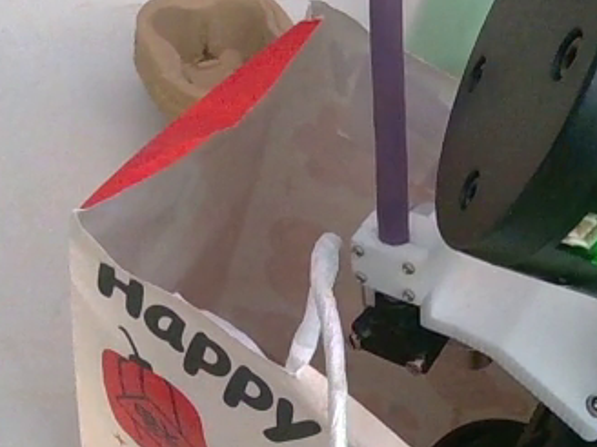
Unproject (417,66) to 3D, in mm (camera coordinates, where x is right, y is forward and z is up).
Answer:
(37, 225, 48)

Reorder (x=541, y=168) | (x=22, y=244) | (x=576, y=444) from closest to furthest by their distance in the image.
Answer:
(x=541, y=168) → (x=576, y=444) → (x=22, y=244)

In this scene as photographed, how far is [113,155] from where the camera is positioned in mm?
510

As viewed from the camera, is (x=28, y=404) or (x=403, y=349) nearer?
(x=403, y=349)

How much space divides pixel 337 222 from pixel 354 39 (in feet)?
0.240

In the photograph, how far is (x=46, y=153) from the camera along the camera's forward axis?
50.0 centimetres

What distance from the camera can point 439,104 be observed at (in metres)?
0.230

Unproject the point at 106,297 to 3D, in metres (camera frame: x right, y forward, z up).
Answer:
(-0.044, 0.164, -0.017)

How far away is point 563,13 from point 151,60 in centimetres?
40.1

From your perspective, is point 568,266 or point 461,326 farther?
point 461,326

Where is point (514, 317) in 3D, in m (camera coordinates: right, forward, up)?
(0.054, 0.176, -0.023)

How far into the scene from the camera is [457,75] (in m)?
0.562

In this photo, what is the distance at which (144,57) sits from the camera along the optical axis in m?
0.473

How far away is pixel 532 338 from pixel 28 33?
19.65 inches

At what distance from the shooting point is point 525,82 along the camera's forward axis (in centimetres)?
10.1

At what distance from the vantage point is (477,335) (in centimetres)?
17.4

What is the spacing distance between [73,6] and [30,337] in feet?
0.961

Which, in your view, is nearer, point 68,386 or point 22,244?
point 68,386

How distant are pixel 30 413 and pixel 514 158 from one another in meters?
0.365

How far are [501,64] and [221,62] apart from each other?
0.436 metres

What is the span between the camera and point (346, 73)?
0.784 feet

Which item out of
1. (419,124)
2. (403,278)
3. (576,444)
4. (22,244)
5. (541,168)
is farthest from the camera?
(22,244)

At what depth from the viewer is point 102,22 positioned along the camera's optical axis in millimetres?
585
